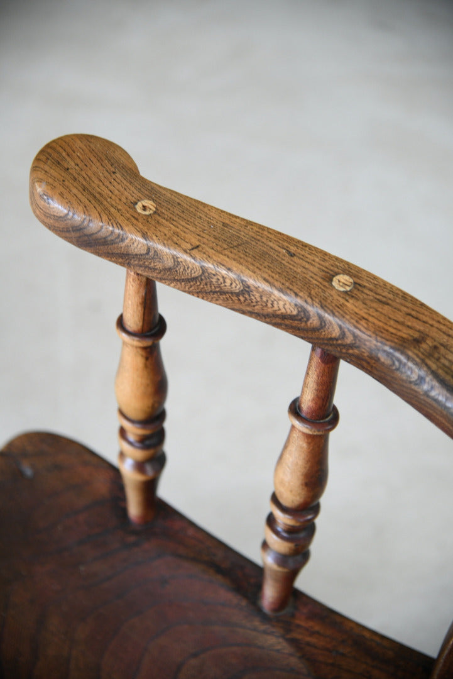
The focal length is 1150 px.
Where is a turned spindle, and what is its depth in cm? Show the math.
Position in the image: (300, 481)
Opposite edges: (271, 612), (324, 351)
Span in the image = √((324 - 271)² + (612 - 351)²) = 266 px
Physical span ≈ 21.0 cm
Depth = focal length · physical span / span in the image = 1150 · 21.0 / 266 = 90.8 cm
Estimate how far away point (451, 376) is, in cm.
74.2
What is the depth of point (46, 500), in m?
1.068
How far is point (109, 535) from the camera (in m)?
1.056
